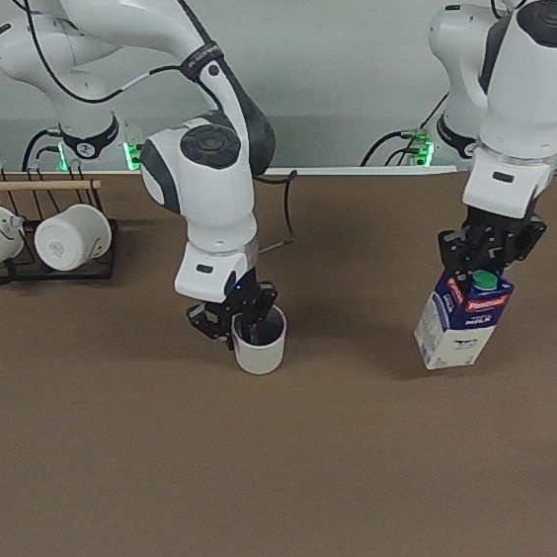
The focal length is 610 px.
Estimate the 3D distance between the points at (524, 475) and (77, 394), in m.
0.689
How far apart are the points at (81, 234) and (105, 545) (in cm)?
46.0
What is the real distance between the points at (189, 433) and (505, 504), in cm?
47.1
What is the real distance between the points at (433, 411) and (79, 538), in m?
0.546
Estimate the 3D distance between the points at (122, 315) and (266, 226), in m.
0.320
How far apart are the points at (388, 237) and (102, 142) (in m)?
0.632
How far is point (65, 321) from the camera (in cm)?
103.2
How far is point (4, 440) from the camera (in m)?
0.904
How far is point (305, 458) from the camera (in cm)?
89.7
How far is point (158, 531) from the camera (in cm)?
83.4
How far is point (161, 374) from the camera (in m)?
0.974
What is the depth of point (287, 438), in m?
0.916
